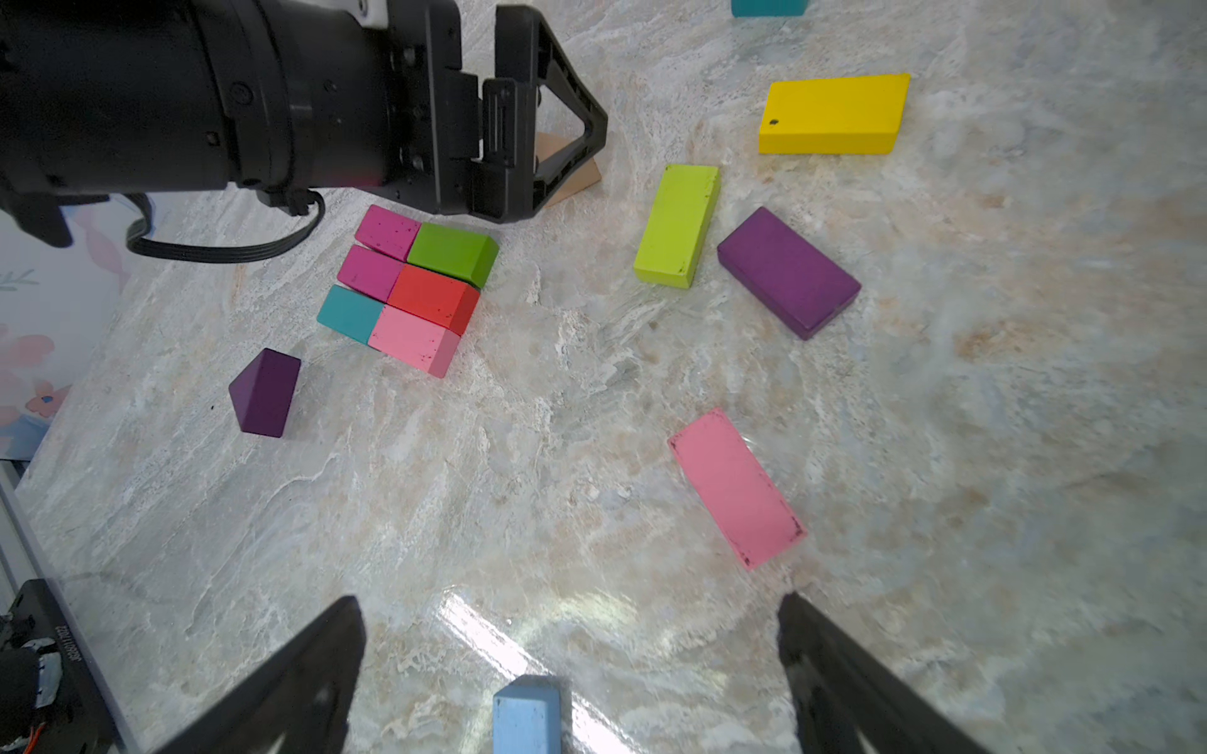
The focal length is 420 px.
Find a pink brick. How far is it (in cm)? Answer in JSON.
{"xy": [760, 527], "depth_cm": 17.4}
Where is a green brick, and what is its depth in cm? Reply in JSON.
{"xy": [672, 242], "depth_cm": 22.1}
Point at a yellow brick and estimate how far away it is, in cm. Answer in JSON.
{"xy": [827, 116], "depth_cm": 20.7}
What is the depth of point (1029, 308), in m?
0.172
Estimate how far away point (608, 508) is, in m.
0.215
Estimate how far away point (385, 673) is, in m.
0.237
